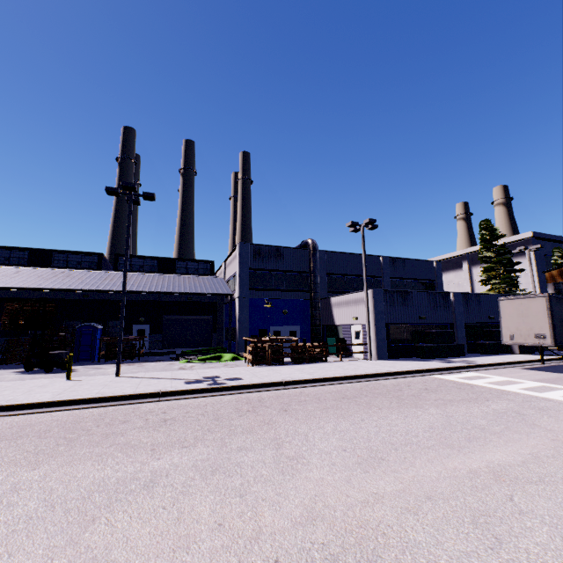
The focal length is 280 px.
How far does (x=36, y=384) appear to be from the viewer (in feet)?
40.4

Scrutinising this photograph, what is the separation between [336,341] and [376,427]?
15.4 m

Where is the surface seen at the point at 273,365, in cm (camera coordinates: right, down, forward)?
(-52, 521, 1747)

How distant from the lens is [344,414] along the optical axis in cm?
848

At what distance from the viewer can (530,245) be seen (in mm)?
41844

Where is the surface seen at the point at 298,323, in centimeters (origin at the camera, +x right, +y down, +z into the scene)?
(163, 396, 2669)

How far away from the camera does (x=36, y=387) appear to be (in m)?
11.8

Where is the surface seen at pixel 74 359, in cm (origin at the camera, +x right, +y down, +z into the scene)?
(-1583, 595, 2152)

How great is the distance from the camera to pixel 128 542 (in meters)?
3.53

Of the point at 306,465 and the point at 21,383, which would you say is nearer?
the point at 306,465

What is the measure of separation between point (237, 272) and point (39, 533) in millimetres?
22096

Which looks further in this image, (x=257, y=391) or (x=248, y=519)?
(x=257, y=391)

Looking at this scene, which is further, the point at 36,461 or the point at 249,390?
the point at 249,390

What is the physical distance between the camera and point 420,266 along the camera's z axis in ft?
109

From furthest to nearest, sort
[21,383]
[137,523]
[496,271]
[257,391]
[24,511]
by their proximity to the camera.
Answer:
1. [496,271]
2. [21,383]
3. [257,391]
4. [24,511]
5. [137,523]

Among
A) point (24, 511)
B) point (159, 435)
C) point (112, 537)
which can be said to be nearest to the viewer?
point (112, 537)

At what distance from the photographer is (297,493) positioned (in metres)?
4.50

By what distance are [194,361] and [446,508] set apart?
18.1 m

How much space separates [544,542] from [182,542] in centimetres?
445

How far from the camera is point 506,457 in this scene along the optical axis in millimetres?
5625

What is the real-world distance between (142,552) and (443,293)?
24748mm

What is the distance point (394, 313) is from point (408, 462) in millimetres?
16512

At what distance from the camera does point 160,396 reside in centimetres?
1064
